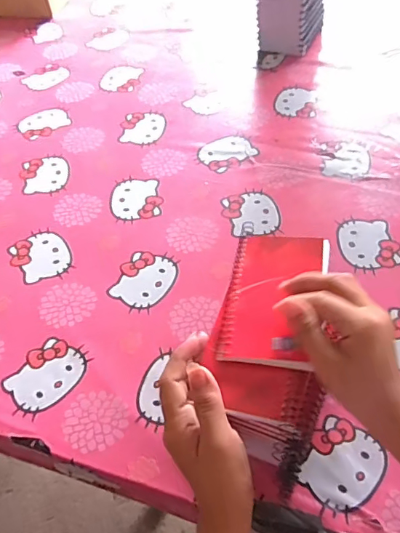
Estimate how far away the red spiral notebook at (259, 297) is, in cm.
40.0
